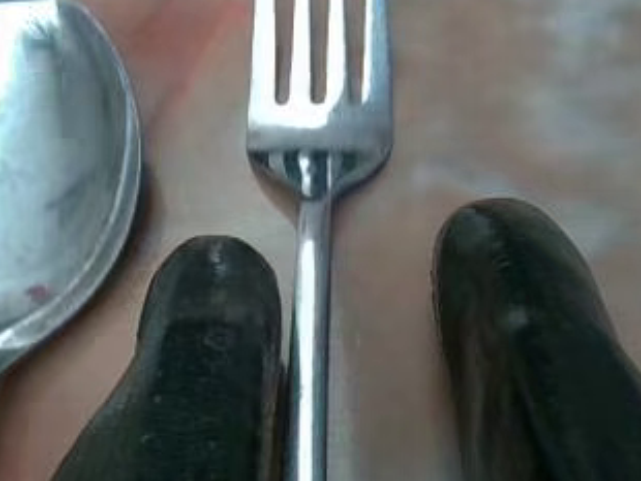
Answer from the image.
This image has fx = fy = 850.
Q1. Roughly how much farther back than the point at (362, 403) is the point at (352, 131)? Use a full sentence.
A1. Measured from the camera, the point at (352, 131) sits behind the point at (362, 403) by 2.5 centimeters.

Q2. I need to know: is the point at (292, 106) nearer the camera than the point at (526, 329) is? Reply YES or NO.
A2. NO.

Q3. For this image, determine the depth of the point at (292, 44). Use a full sentence.
A3. Measured from the camera, the point at (292, 44) is 14.3 centimeters away.

Q4. Depth of the point at (166, 207) from the viewer? Use a full sentence.
A4. In camera coordinates, the point at (166, 207) has a depth of 12.4 centimeters.

